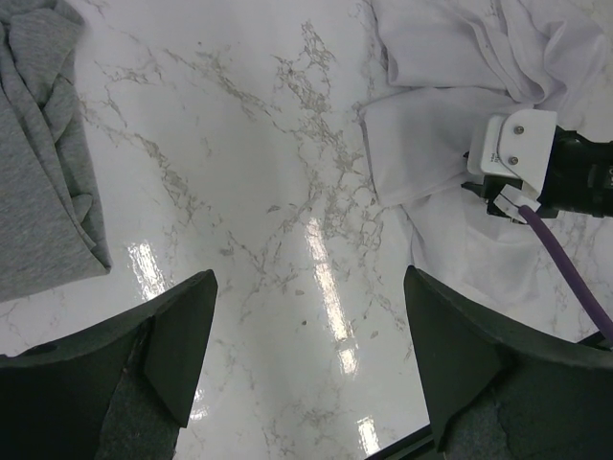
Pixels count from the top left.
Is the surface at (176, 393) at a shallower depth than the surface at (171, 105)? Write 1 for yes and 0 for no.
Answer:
1
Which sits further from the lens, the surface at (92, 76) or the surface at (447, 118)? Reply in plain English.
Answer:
It's the surface at (447, 118).
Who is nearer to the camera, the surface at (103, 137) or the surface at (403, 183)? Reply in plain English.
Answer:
That would be the surface at (103, 137).
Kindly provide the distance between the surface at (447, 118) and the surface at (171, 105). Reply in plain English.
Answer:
My estimate is 0.303 m.
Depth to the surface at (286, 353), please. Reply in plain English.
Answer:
Depth: 0.394 m.
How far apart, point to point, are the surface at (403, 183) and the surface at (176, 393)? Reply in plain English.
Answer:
~0.341 m
